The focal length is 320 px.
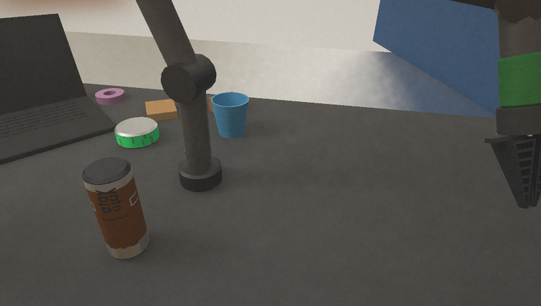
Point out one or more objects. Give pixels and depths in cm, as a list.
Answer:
- box (161, 109): 77.5 cm
- can (136, 132): 64.8 cm
- cup (230, 115): 66.9 cm

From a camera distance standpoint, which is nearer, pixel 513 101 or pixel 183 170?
pixel 513 101

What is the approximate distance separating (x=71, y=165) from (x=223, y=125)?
300mm

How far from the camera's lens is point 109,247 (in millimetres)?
417

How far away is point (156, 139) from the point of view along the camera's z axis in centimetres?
68.4

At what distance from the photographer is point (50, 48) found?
2.574 ft

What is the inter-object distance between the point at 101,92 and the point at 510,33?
2.887 ft

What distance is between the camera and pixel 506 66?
374 mm

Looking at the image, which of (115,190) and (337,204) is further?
(337,204)

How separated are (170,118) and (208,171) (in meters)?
0.293

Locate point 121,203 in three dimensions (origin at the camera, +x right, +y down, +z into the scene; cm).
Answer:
(-17.6, 5.9, 38.1)

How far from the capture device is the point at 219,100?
0.714 metres

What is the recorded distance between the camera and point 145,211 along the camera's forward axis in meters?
0.507

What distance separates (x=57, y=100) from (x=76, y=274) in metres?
0.580

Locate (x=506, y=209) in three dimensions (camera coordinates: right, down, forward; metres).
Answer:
(0.390, 0.093, 0.532)

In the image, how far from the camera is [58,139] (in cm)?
66.3

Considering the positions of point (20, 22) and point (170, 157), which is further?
point (20, 22)

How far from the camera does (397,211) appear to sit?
0.522 meters
